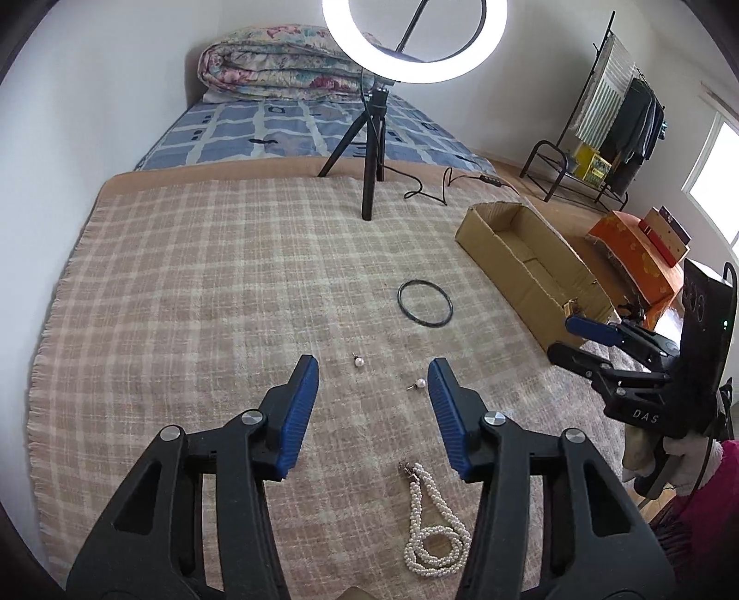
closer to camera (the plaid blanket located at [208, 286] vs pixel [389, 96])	plaid blanket located at [208, 286]
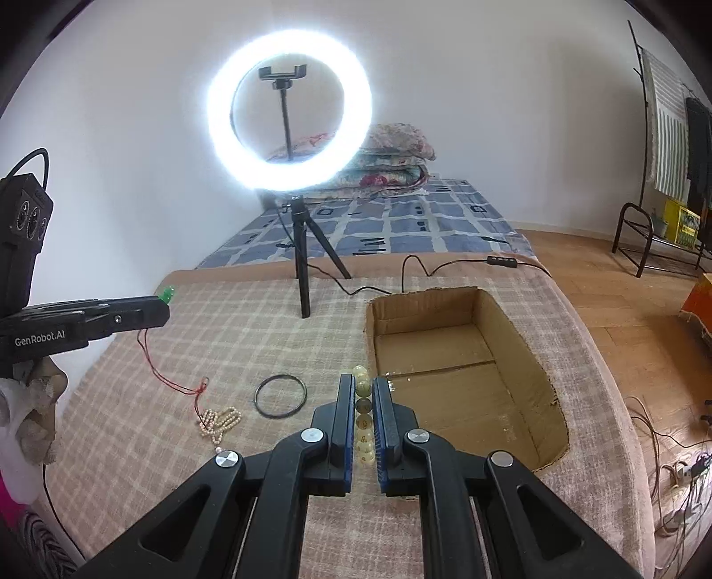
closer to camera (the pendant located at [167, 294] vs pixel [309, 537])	pendant located at [167, 294]
